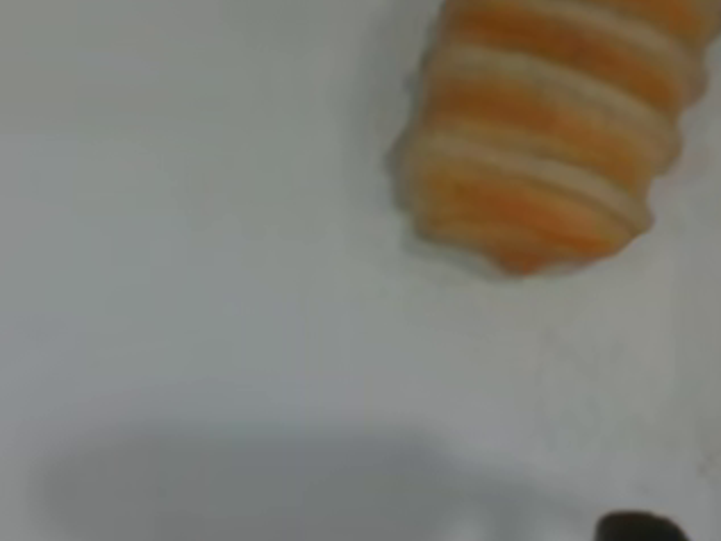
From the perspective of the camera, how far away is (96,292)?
0.318m

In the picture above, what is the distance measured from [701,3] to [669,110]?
0.93 inches

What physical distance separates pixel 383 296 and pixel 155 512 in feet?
0.230

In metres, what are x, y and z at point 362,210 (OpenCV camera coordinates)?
(0.001, -0.014, 0.325)

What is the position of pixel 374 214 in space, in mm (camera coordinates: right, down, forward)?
(3, -13, 324)

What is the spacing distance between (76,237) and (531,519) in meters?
0.122

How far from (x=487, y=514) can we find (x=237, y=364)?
0.214 ft

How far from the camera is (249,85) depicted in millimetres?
333

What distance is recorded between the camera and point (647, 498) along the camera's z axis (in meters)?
0.307

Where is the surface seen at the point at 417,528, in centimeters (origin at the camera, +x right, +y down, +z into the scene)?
(1.2, 5.7, 30.4)

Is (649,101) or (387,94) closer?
(649,101)

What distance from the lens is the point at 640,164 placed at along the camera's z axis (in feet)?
0.947

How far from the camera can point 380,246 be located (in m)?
0.322

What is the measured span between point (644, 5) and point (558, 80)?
25mm

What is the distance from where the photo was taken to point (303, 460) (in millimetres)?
308

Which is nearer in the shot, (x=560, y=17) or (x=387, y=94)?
(x=560, y=17)

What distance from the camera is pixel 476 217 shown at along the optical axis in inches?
11.34

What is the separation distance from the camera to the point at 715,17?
0.300 metres

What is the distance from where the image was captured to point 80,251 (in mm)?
321

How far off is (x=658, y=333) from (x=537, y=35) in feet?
0.253

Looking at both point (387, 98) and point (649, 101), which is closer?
point (649, 101)
